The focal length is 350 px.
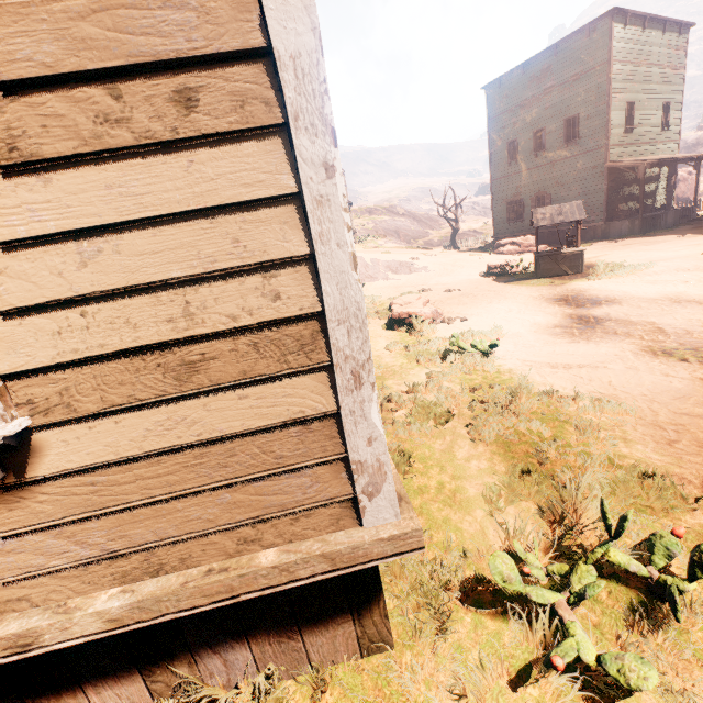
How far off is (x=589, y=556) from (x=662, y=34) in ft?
101

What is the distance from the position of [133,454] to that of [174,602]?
2.23 feet

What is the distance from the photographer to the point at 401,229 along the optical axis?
1829 inches

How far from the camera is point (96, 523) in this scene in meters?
1.48

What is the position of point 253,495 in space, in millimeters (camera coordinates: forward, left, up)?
(1538, 430, -632)

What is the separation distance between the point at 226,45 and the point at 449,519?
10.5ft

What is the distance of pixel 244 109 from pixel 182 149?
0.24 metres

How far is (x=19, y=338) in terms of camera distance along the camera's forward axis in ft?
4.08

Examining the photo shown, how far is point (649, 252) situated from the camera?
13.2 m

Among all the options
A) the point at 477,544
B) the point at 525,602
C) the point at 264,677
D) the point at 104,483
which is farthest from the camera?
the point at 477,544

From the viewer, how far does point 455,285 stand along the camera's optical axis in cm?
1439

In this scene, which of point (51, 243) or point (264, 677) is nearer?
point (51, 243)

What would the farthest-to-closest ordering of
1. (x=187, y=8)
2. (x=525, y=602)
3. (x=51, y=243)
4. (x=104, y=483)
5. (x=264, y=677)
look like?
(x=525, y=602), (x=264, y=677), (x=104, y=483), (x=51, y=243), (x=187, y=8)

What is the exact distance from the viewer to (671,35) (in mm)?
20297

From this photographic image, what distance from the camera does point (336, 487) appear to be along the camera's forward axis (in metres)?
1.58

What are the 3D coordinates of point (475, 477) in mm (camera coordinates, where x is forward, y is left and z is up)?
(3336, -1173, -1194)

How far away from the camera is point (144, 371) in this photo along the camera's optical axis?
133 centimetres

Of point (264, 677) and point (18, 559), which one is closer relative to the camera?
point (18, 559)

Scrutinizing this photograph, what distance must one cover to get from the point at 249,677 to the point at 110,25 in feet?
9.52

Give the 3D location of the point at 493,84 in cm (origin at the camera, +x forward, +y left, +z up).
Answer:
(2403, -973, 1829)

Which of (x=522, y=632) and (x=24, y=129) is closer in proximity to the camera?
(x=24, y=129)

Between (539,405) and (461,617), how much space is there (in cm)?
290

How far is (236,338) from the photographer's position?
135cm
